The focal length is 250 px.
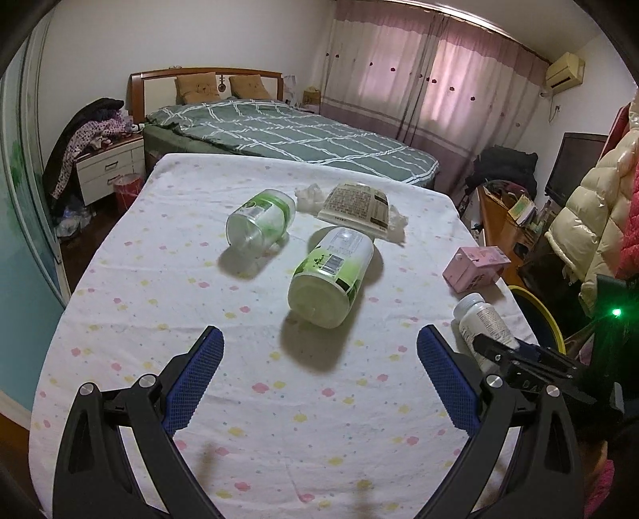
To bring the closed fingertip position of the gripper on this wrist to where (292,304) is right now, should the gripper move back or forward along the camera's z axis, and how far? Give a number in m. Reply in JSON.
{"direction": "forward", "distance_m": 0.067}

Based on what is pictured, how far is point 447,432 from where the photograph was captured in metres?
0.148

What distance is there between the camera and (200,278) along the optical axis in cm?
22.0

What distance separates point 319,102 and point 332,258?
3606 millimetres

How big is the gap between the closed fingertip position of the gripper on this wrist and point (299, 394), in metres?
0.070

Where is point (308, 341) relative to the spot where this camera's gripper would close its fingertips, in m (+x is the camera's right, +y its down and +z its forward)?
(-0.007, 0.031, 0.066)

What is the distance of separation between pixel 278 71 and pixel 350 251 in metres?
3.304

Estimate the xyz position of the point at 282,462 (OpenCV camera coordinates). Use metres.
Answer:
(-0.023, 0.130, 0.120)

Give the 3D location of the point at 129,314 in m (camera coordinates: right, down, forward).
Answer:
(-0.166, 0.046, 0.168)

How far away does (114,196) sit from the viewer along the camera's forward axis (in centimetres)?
137.1

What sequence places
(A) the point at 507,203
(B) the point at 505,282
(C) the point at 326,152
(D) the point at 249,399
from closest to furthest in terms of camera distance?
(D) the point at 249,399 → (B) the point at 505,282 → (C) the point at 326,152 → (A) the point at 507,203

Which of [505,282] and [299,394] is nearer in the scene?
[299,394]

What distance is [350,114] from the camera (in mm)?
2862

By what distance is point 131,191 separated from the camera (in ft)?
4.276

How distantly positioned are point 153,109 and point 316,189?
7.115 ft

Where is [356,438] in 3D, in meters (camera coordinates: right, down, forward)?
(0.028, 0.125, 0.141)

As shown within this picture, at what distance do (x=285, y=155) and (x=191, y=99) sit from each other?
1417 mm

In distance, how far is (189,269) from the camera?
22.5 centimetres

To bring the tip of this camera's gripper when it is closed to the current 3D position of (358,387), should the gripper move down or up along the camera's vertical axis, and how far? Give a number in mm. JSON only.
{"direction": "down", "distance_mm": 63}

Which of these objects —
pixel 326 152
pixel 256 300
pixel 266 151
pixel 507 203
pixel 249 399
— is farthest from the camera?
pixel 507 203

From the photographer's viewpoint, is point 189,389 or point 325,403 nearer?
point 189,389

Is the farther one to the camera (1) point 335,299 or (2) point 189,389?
(1) point 335,299

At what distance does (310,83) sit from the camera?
2913 millimetres

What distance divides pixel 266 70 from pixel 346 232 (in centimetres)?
312.1

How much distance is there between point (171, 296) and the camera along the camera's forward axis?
0.643ft

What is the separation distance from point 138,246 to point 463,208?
300.8 centimetres

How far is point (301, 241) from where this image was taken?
29.6cm
